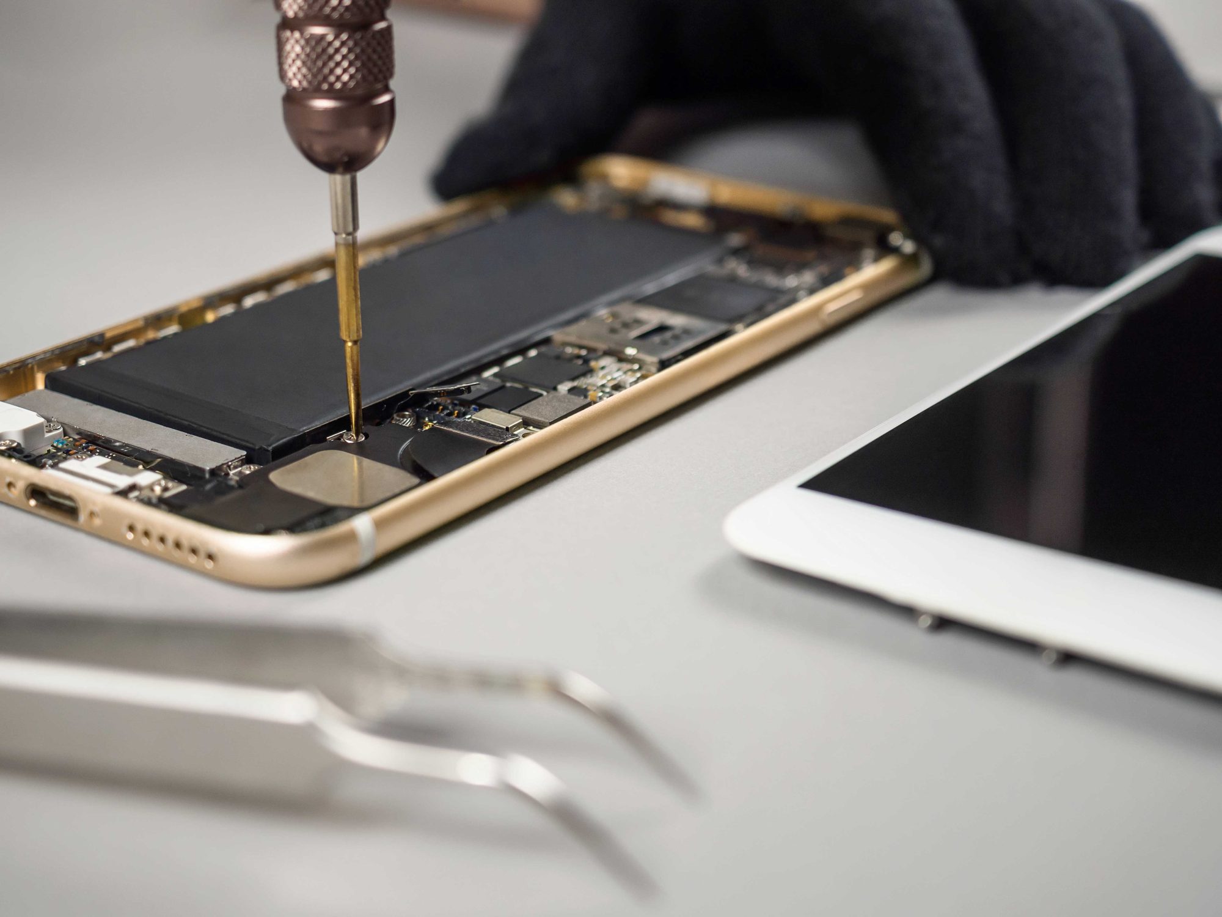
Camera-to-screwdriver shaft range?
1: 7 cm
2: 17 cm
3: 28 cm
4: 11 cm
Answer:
3
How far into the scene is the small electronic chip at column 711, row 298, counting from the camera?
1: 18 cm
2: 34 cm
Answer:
2
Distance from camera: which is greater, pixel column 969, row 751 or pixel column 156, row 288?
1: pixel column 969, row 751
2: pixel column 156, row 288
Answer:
2
